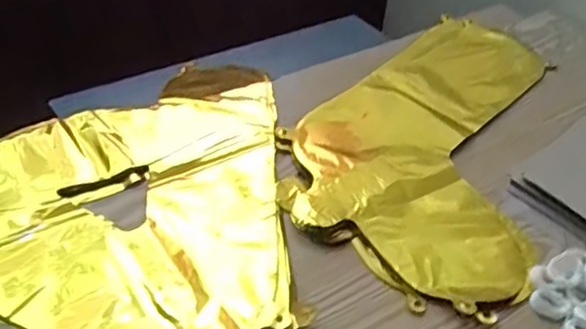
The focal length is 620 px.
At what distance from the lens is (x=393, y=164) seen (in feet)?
1.803

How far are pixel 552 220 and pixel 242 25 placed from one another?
2.846 ft

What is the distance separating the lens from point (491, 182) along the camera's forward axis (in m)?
0.552

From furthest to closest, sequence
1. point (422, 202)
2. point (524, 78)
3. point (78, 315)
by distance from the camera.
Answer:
1. point (524, 78)
2. point (422, 202)
3. point (78, 315)

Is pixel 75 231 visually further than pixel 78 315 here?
Yes

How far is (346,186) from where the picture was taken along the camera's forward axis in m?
0.519

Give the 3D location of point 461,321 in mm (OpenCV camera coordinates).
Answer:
(120, 112, 434)

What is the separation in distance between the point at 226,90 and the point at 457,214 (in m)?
0.269

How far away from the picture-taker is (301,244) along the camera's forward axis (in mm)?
477

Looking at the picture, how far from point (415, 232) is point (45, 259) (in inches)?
10.91

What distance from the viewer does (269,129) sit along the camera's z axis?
0.577 m

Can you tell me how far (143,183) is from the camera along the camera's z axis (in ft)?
1.690

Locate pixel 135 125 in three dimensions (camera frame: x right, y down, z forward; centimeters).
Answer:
(-14.6, -3.7, 58.0)

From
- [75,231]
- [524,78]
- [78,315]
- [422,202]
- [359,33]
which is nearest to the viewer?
[78,315]

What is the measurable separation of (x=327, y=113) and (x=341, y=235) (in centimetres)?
15.4

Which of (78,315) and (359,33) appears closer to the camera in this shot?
(78,315)

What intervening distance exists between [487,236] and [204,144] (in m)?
0.256

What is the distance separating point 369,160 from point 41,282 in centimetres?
28.2

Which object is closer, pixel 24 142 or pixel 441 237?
pixel 441 237

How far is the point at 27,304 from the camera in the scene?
417 millimetres

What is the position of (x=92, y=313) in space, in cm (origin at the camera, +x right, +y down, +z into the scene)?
(-13.3, 9.8, 41.5)

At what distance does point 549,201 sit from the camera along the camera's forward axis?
53.0cm

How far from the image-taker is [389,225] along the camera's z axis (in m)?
0.494
